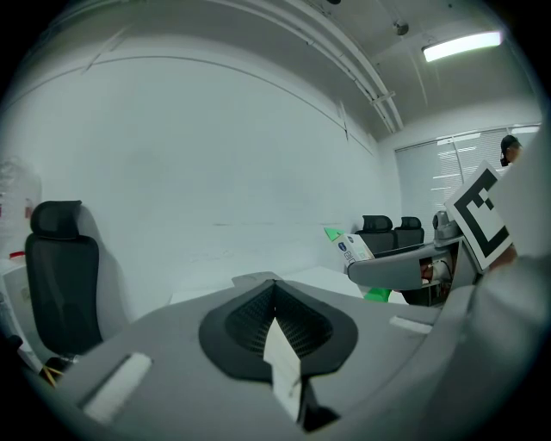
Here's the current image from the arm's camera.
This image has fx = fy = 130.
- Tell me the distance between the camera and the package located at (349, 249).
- approx. 0.144 metres
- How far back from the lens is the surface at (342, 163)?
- approx. 1.178 metres
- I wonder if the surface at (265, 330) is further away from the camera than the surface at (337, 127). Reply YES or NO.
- NO
